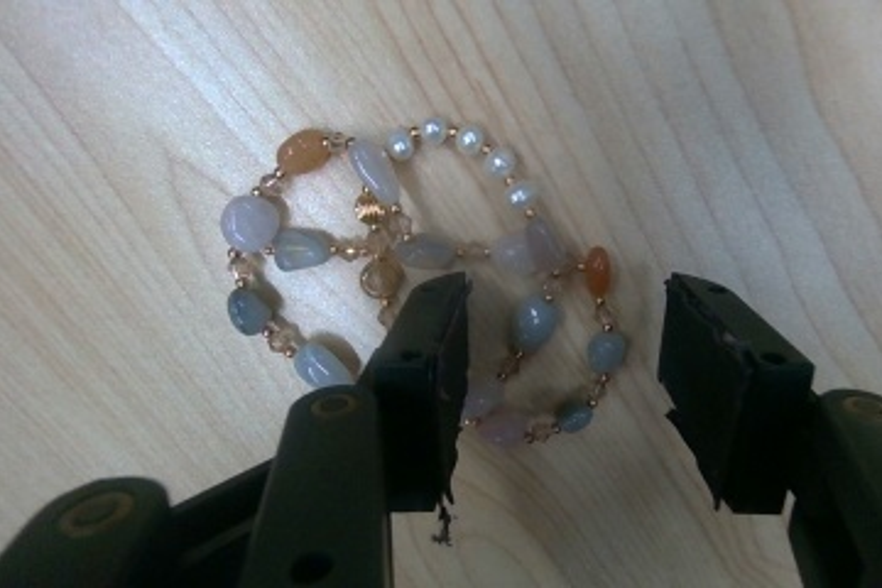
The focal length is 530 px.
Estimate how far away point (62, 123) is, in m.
0.098
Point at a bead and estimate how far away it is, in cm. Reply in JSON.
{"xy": [248, 224], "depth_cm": 10.5}
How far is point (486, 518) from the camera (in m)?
0.123
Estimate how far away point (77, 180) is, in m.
0.100
